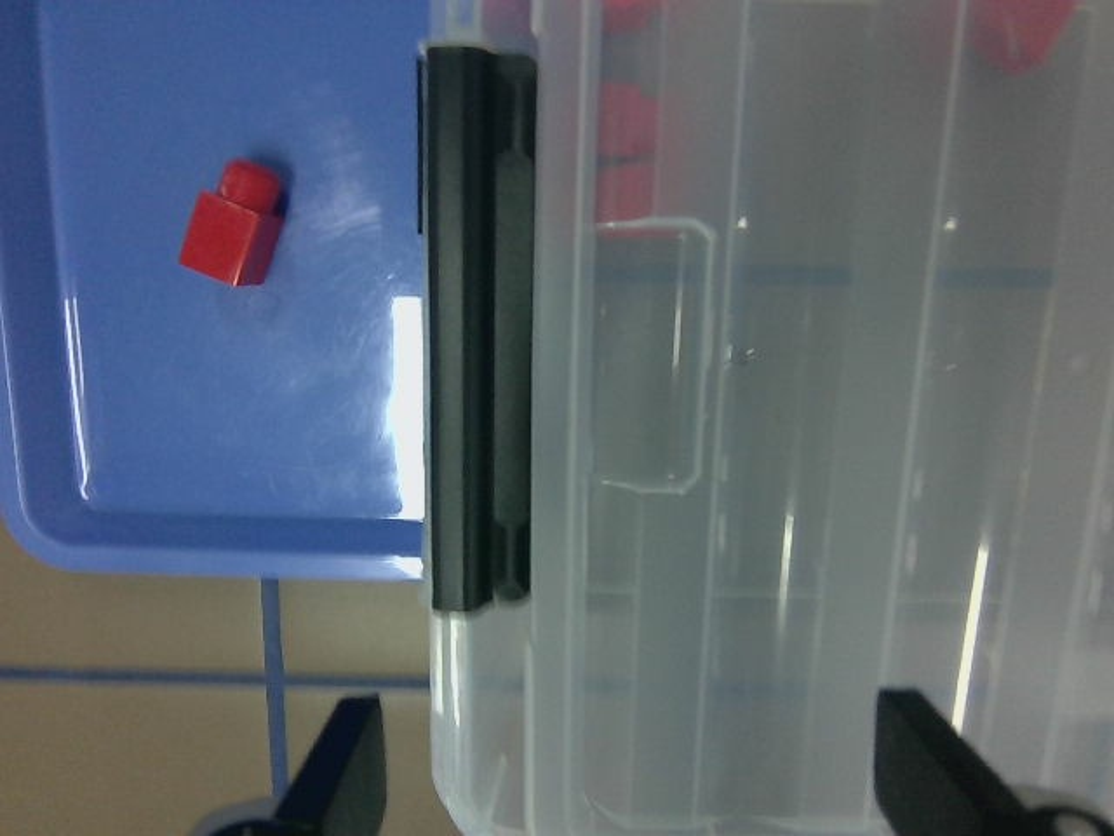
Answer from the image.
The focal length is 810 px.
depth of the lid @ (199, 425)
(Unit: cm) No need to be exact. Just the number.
43
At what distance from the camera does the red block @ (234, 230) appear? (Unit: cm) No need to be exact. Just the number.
38
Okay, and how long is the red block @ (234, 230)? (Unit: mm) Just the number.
59
